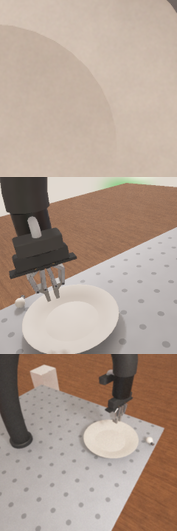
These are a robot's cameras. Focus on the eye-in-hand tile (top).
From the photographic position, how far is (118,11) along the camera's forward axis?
20.3cm

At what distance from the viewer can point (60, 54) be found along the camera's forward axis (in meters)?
0.216

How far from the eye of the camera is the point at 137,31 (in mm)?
204

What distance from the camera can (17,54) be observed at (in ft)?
0.705
